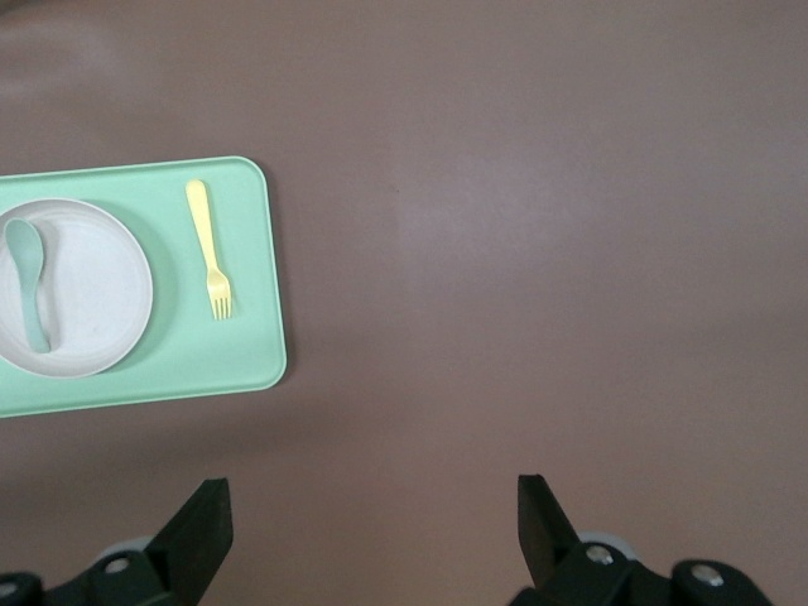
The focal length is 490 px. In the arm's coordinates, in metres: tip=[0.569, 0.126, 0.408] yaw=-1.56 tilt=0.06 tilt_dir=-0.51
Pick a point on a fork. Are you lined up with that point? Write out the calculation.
Fork: at (220, 296)
Going straight down, the gripper lands at: (384, 332)
Gap right in the image ≈ -0.187 m
Gap up in the image ≈ 0.047 m
Image right, in the arm's axes = (cos(yaw), sin(yaw)) = (cos(-1.56), sin(-1.56)) = (0.011, -1.000)
Image up, in the arm's axes = (-sin(yaw), cos(yaw)) = (1.000, 0.011)
Move = gap right × image right + gap up × image up = -0.187 × (0.011, -1.000) + 0.047 × (1.000, 0.011) = (0.045, 0.188) m
New position = tip + move = (0.569, 0.126) + (0.045, 0.188) = (0.614, 0.314) m
Length of the move = √(0.045² + 0.188²) = 0.193 m
Lined up (within 0.02 m)? 0.193 ≥ 0.02, so no
